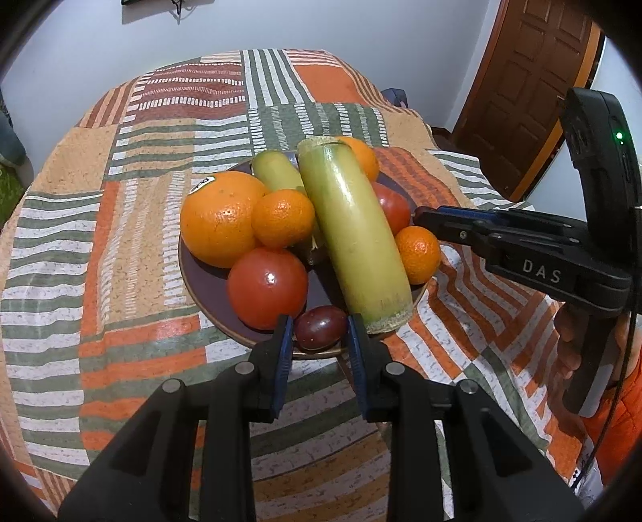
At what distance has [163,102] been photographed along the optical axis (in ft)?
0.83

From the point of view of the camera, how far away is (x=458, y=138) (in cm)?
170.4

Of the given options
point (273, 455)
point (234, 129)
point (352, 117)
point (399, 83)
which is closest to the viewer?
point (273, 455)

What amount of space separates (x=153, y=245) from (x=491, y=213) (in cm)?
26.4

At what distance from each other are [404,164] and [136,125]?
14.42 inches

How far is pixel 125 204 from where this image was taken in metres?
0.20

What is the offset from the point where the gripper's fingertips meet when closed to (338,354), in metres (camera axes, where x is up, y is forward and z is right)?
(-0.020, 0.004, 0.010)

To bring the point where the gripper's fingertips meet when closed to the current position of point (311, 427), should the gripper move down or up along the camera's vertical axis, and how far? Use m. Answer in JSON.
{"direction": "down", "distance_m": 0.055}

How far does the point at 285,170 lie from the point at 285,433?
0.18 metres

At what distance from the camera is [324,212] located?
12.7 cm

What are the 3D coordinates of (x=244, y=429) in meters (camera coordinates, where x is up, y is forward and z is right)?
(-0.046, 0.053, -0.021)

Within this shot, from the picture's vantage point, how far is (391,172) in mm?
254

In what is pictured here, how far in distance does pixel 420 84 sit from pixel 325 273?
1833 millimetres

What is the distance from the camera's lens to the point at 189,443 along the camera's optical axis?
5.0 cm

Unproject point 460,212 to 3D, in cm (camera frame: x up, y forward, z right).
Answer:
(3.5, 16.0, 10.3)

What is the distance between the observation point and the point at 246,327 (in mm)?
134

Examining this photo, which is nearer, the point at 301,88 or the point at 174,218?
the point at 174,218

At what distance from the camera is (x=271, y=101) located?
31.8 centimetres

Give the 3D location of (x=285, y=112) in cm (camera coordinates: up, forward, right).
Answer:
(21.7, 31.6, -5.3)

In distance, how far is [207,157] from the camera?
0.27m

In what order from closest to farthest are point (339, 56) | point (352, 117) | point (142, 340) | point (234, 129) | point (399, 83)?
point (142, 340), point (234, 129), point (352, 117), point (339, 56), point (399, 83)

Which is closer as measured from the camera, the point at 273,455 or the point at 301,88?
the point at 273,455

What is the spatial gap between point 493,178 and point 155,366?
2.16 metres

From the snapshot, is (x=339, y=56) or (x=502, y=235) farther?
(x=339, y=56)

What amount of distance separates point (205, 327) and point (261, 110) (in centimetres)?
31.4

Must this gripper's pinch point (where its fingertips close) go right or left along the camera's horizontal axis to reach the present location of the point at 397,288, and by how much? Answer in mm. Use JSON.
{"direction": "right", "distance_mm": 39}

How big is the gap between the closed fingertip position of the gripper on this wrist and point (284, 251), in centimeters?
4.4
